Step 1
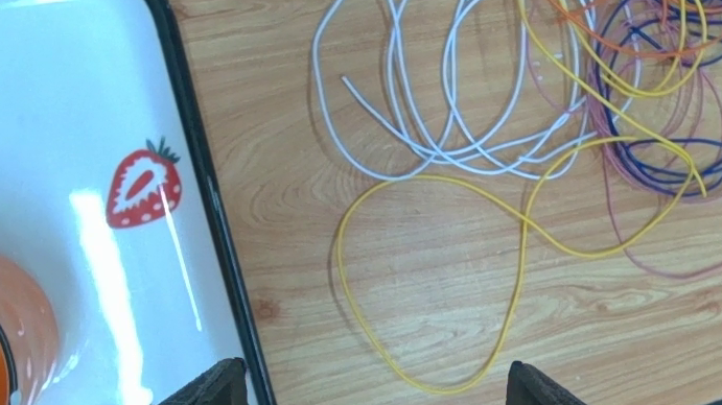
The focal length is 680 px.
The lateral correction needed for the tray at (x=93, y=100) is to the left.
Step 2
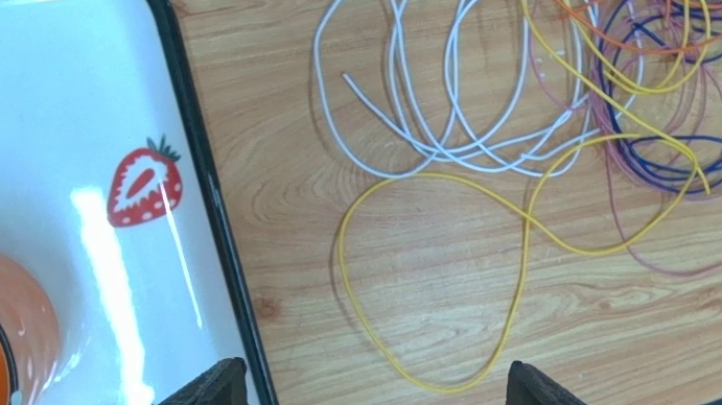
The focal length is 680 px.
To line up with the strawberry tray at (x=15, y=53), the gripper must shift left.
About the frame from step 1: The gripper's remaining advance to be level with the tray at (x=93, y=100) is 172 millimetres.
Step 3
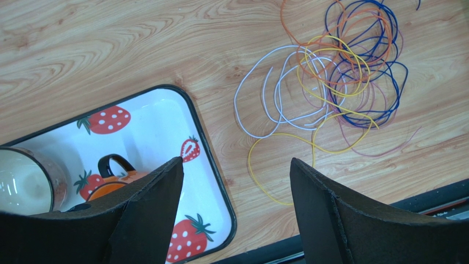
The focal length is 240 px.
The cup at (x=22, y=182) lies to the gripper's left.
